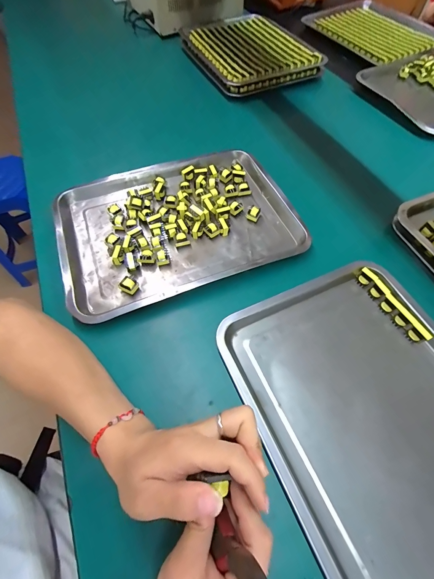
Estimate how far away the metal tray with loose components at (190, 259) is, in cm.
46.2
